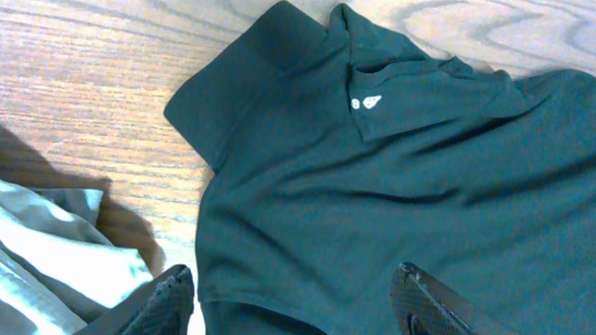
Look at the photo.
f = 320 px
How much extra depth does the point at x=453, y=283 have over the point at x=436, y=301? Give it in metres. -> 0.258m
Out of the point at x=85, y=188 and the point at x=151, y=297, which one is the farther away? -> the point at x=85, y=188
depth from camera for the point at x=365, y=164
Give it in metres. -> 0.326m
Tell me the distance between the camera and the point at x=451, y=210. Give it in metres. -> 0.338m
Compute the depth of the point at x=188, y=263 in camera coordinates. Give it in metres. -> 0.278m
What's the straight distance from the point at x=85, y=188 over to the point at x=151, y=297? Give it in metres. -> 0.249m
